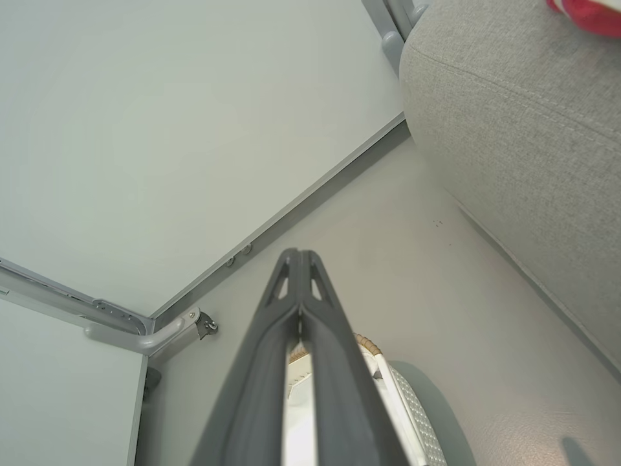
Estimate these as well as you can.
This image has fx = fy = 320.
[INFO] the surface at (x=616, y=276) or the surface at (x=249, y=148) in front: surface at (x=616, y=276)
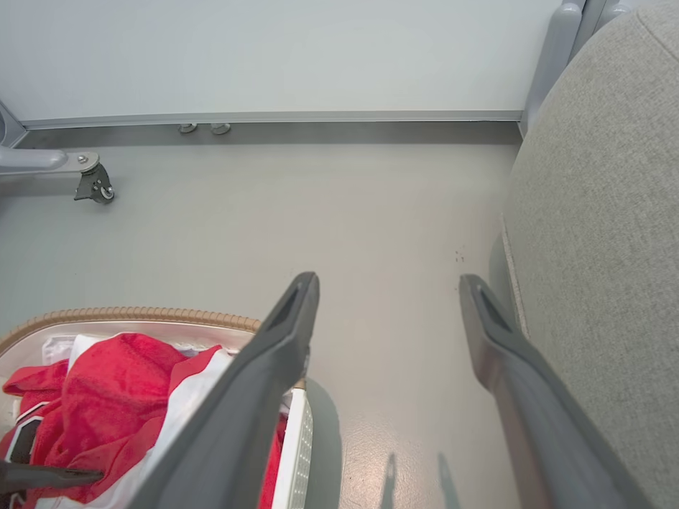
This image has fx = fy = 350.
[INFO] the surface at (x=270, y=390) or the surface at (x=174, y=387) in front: surface at (x=270, y=390)
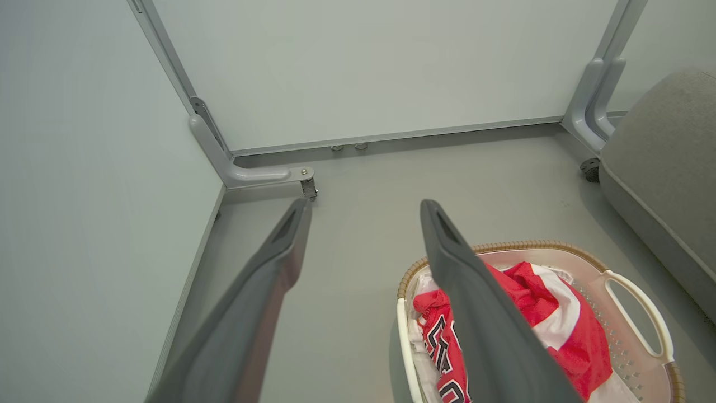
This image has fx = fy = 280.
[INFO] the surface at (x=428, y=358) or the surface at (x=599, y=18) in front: surface at (x=428, y=358)
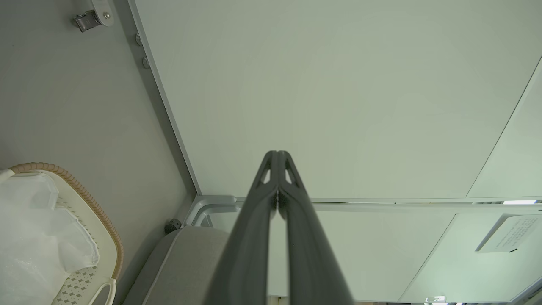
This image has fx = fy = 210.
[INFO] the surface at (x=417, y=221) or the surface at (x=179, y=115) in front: surface at (x=179, y=115)
